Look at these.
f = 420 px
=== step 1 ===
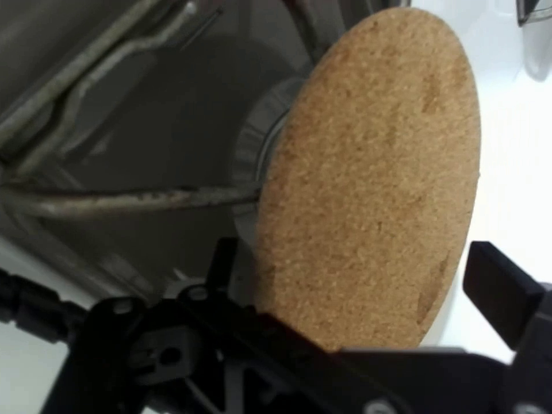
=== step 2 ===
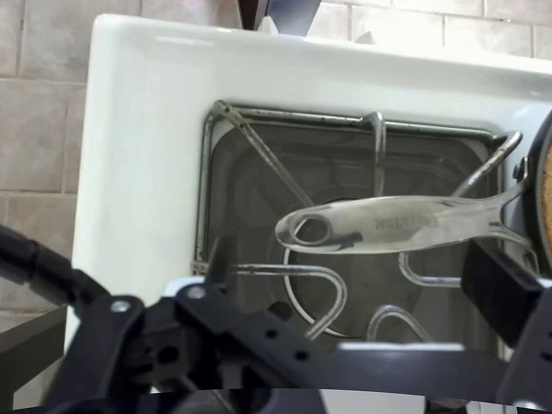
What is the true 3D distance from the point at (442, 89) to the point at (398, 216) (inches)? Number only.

5.9

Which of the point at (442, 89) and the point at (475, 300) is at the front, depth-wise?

point at (475, 300)

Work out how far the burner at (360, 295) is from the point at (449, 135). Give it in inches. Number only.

5.3

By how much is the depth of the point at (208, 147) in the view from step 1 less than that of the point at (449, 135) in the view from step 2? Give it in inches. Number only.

5.3

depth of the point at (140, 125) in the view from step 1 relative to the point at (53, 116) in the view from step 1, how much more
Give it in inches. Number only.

1.1

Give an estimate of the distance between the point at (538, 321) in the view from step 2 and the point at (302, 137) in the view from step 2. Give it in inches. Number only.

8.7

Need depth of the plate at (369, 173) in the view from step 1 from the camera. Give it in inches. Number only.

6.7

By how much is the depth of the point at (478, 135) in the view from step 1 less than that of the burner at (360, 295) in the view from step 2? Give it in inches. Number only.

2.0

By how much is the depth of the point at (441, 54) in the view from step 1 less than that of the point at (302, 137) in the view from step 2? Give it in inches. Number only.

4.2

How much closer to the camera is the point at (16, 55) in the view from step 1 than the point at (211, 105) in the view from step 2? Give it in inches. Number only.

6.6

